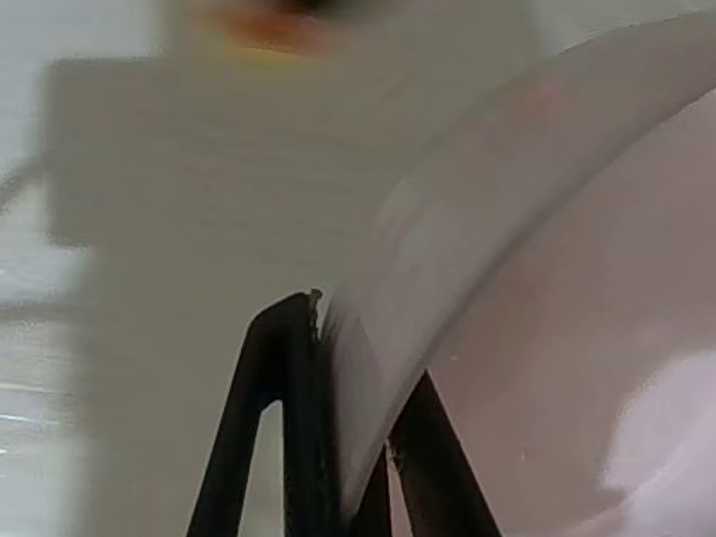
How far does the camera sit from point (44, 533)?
12.92 inches

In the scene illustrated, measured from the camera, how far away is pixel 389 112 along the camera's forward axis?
1.335 feet

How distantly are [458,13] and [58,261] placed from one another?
20.5 cm

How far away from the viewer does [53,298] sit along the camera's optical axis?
0.341 metres

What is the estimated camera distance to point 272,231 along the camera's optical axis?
380 millimetres

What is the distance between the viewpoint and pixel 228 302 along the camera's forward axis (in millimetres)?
368

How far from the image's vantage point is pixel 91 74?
1.173 ft

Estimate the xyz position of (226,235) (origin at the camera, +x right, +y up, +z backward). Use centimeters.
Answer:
(-5.3, 1.3, -37.1)

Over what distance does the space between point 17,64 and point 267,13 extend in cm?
10.3

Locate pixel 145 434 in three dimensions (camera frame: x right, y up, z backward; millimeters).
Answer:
(-82, -64, -348)

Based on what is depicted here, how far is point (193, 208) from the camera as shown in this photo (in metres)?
0.368

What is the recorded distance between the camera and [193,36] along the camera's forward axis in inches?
14.78

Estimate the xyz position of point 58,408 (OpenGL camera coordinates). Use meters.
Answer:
(-0.113, -0.053, -0.336)

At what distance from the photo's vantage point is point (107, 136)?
1.171 ft
